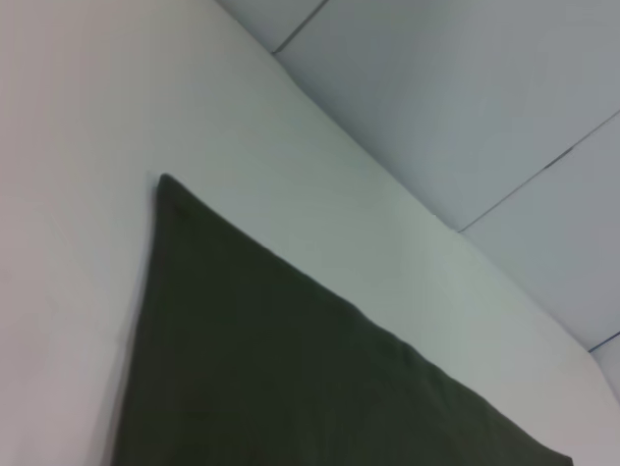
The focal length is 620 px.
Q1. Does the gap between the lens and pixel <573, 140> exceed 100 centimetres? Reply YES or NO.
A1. NO.

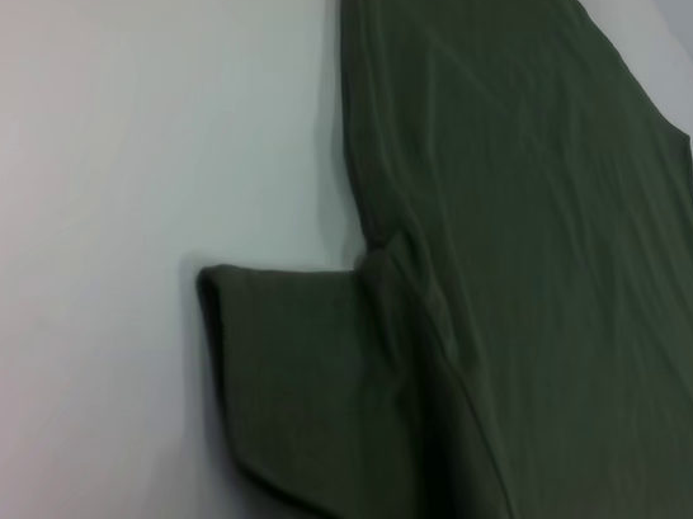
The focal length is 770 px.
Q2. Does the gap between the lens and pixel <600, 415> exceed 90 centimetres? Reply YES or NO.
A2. NO.

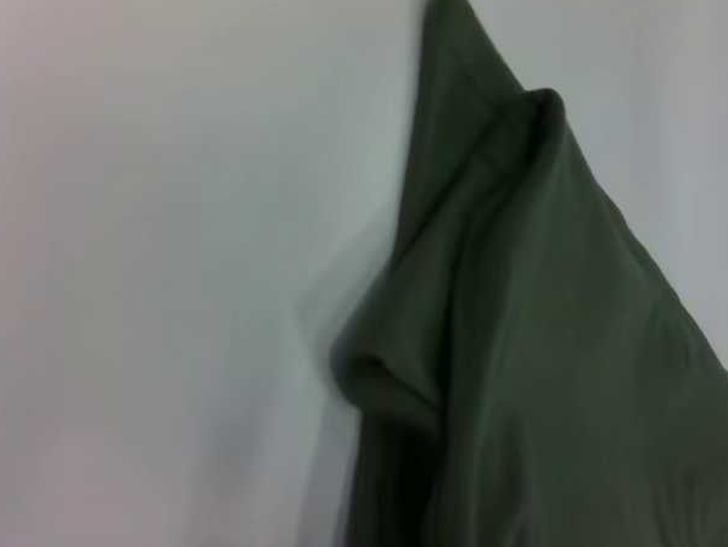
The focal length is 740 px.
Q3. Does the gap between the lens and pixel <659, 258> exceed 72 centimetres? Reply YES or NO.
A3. NO.

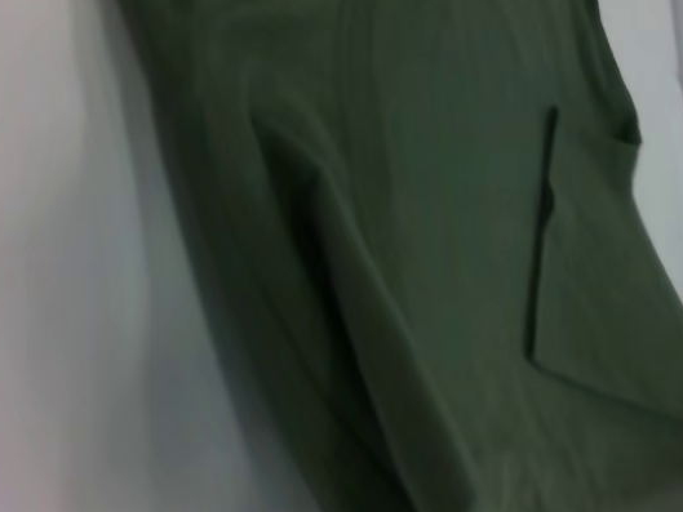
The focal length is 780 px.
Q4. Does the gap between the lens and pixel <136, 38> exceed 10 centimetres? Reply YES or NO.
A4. YES.

